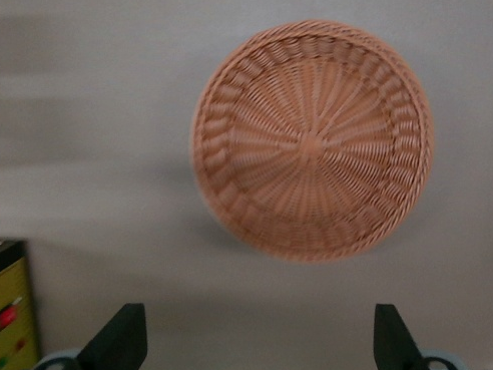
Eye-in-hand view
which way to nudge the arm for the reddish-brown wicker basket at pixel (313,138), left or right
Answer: right
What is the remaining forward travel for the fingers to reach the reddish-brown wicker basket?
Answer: 14.1 inches
